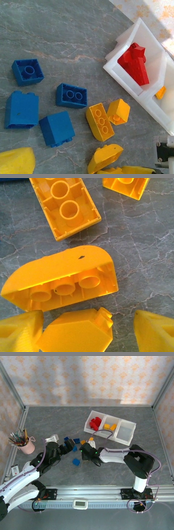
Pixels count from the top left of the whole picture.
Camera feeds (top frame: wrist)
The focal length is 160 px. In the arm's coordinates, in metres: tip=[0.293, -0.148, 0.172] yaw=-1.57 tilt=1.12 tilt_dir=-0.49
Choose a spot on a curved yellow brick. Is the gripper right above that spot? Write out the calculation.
Curved yellow brick: at (104, 158)
Going straight down, the gripper lands at: (24, 165)
Gap right in the image ≈ 0.103 m
Gap up in the image ≈ 0.013 m
Image right, in the arm's axes = (cos(yaw), sin(yaw)) = (cos(-1.57), sin(-1.57)) = (0.001, -1.000)
Image up, in the arm's axes = (-sin(yaw), cos(yaw)) = (1.000, 0.001)
Move = gap right × image right + gap up × image up = 0.103 × (0.001, -1.000) + 0.013 × (1.000, 0.001) = (0.013, -0.103) m
New position = tip + move = (0.293, -0.148) + (0.013, -0.103) = (0.306, -0.251) m
Length of the move = √(0.013² + (-0.103)²) = 0.104 m
Lined up (within 0.02 m)? 0.104 ≥ 0.02, so no
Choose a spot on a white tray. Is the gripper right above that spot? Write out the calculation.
White tray: at (122, 78)
Going straight down, the gripper lands at: (24, 165)
Gap right in the image ≈ 0.148 m
Gap up in the image ≈ 0.177 m
Image right, in the arm's axes = (cos(yaw), sin(yaw)) = (cos(-1.57), sin(-1.57)) = (0.001, -1.000)
Image up, in the arm's axes = (-sin(yaw), cos(yaw)) = (1.000, 0.001)
Move = gap right × image right + gap up × image up = 0.148 × (0.001, -1.000) + 0.177 × (1.000, 0.001) = (0.177, -0.148) m
New position = tip + move = (0.293, -0.148) + (0.177, -0.148) = (0.470, -0.296) m
Length of the move = √(0.177² + (-0.148)²) = 0.231 m
Lined up (within 0.02 m)? 0.231 ≥ 0.02, so no
